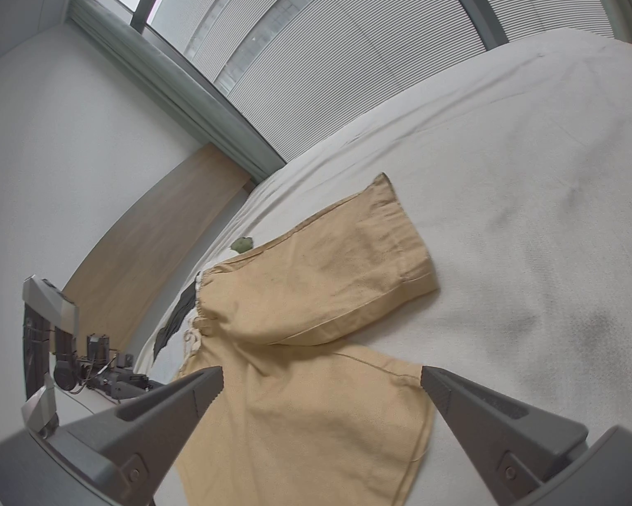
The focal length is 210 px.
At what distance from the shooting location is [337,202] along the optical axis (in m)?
0.37

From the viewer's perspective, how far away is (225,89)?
3.718 ft

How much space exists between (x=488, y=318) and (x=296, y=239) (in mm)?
333

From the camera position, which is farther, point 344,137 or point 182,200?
point 182,200

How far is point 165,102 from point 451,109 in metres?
1.65

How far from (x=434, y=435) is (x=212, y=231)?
1378mm

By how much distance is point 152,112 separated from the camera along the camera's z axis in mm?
1088

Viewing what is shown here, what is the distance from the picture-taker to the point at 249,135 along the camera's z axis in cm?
122.4

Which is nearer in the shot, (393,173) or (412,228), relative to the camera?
(412,228)

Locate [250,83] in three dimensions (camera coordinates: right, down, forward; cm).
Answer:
(-40.0, -103.2, 107.5)

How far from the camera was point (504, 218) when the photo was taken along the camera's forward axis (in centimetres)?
14.0

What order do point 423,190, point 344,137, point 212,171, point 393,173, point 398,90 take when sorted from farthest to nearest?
point 212,171 → point 398,90 → point 344,137 → point 393,173 → point 423,190

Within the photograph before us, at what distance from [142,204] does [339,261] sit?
118.8 centimetres

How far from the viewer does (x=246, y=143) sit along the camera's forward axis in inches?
48.88

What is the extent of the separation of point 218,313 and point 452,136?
17.95 inches

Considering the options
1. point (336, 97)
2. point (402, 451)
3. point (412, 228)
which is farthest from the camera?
point (336, 97)

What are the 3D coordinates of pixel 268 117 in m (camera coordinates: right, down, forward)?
(-0.306, -0.862, 1.217)

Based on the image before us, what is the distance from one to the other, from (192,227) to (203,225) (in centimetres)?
6.7

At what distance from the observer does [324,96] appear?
3.386 ft

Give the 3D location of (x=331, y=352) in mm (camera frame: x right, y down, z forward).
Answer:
(13, 86, 174)

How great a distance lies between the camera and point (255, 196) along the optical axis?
46.65 inches

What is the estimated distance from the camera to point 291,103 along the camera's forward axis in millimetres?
1112

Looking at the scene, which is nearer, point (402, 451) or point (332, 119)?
point (402, 451)
